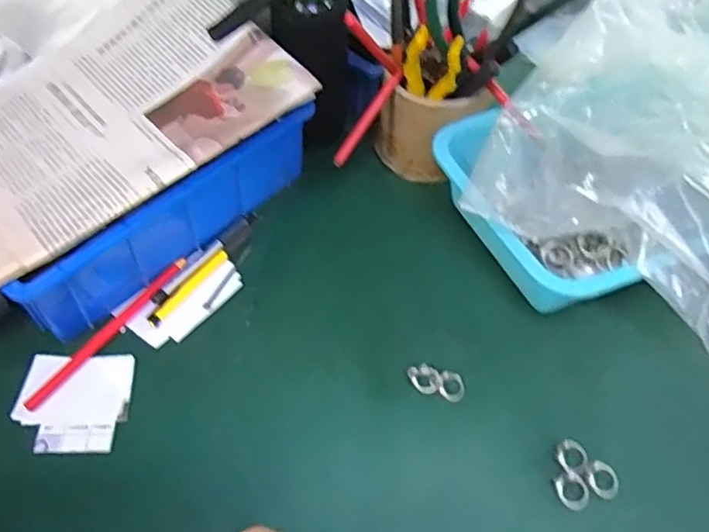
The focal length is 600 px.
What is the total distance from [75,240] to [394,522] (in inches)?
11.37

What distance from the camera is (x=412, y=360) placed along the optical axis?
469 mm

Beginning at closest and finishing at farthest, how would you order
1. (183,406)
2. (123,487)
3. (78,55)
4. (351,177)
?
(123,487)
(183,406)
(78,55)
(351,177)

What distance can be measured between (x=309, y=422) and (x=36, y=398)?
20.2 cm

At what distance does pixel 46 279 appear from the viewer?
0.405 m

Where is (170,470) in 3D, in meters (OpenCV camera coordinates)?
(-0.127, 0.140, 0.407)

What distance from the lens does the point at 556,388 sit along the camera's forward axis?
0.465m

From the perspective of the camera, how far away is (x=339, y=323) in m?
0.490

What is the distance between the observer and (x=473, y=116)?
1.739ft

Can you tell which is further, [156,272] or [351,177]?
[351,177]

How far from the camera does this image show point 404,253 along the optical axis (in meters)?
0.549

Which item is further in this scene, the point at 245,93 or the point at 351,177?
the point at 351,177

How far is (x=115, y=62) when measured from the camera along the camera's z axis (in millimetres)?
495

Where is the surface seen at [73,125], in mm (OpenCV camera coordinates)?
(-222, -111, 463)

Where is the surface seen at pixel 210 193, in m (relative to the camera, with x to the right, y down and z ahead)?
(-0.117, -0.059, 0.483)

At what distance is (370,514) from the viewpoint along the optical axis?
1.339 feet

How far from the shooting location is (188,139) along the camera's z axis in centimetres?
45.2

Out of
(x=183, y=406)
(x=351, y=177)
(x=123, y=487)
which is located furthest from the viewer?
(x=351, y=177)

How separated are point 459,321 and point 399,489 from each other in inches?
5.84

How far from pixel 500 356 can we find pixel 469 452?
8.7 centimetres

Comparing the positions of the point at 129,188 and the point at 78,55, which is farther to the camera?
the point at 78,55

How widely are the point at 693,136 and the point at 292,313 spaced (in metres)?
0.316

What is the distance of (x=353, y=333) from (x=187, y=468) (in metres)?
0.161
